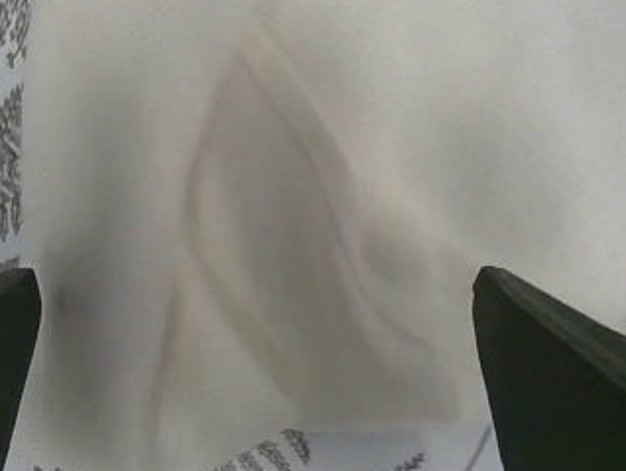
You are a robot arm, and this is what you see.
Guess how far the point at 243,420 is from the lens. Give it in cm.
Approx. 18.1 centimetres.

Guess how far the point at 235,274 is from the lens. Give it in cm.
Approx. 18.3 centimetres.

Guess how far the point at 359,412 is from the lens. Give it in cm.
Approx. 18.6 centimetres.

Guess how far the point at 38,412 is from the lens. Give it in cm.
Approx. 17.5 centimetres.

Guess how far the point at 97,166 is from the lens. Give it in cm.
Approx. 15.9 centimetres.

